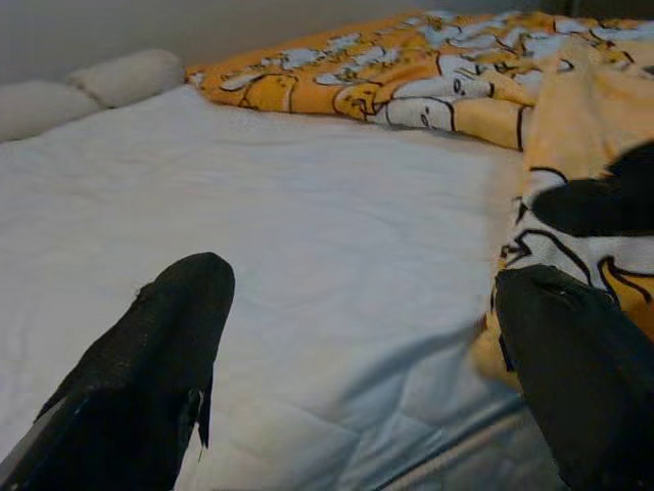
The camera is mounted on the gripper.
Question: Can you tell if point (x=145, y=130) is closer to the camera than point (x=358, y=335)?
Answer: no

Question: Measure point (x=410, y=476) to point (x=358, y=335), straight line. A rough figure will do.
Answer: 5 in

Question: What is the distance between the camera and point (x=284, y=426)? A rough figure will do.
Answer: 12 in

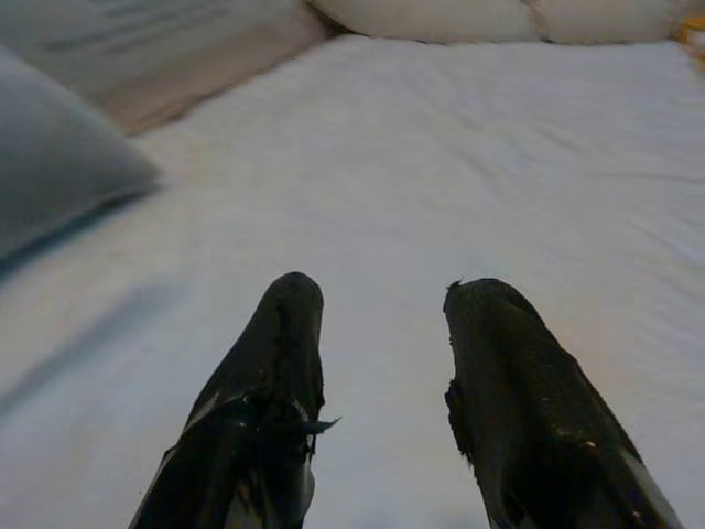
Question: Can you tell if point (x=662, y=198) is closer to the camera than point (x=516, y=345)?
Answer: no

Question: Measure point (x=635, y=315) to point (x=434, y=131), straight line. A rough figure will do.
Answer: 13 in

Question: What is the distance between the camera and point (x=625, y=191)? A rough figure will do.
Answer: 17 in

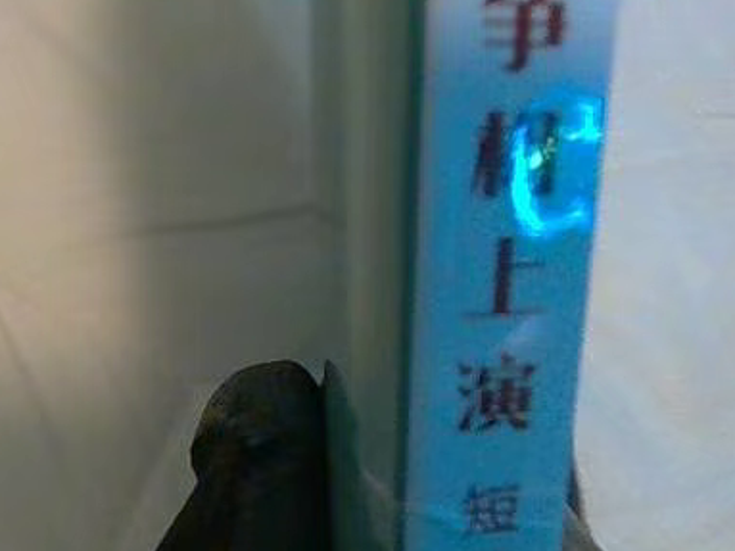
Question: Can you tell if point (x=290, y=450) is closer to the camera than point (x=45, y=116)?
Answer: yes

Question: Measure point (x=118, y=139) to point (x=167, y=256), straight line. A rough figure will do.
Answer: 1 in

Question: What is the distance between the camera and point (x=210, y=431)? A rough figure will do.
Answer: 3 in

